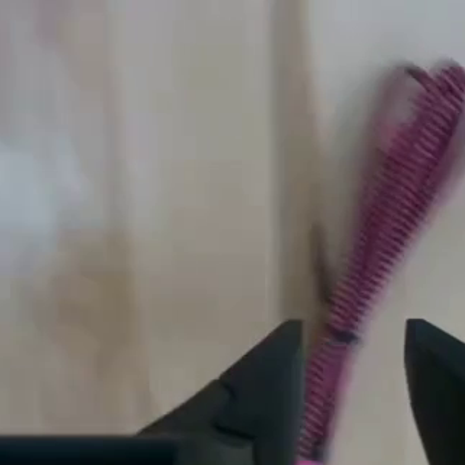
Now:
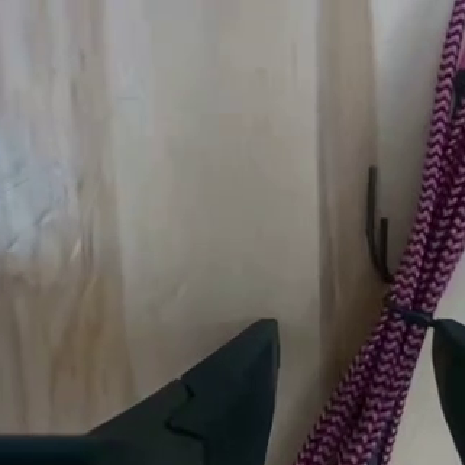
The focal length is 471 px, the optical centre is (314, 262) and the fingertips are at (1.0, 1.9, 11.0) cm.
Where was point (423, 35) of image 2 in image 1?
[353, 128]
